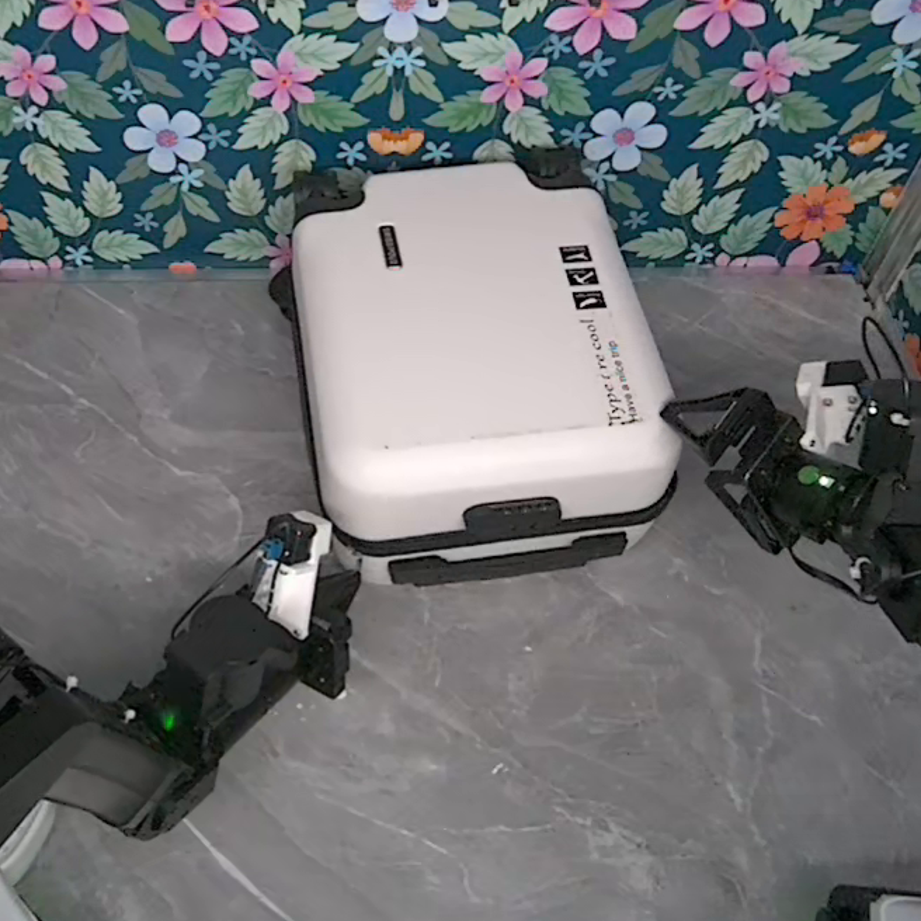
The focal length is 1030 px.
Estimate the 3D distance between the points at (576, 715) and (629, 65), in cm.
63.8
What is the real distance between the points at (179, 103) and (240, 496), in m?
0.415
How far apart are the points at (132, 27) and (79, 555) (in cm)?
51.8
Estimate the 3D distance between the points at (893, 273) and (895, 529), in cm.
68.3
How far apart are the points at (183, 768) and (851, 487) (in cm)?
49.8
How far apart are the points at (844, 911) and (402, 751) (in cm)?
34.3
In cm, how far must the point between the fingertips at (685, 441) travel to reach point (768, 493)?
10.6
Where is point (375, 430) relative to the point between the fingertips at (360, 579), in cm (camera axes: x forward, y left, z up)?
-4.8, -1.1, 13.1
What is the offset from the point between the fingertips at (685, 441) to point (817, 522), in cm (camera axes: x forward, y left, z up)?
-12.7, -5.2, -5.0
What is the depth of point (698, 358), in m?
1.151
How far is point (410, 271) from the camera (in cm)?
93.6
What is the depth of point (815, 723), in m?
0.890
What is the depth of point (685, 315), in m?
1.189
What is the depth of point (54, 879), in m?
0.813
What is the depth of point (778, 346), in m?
1.158
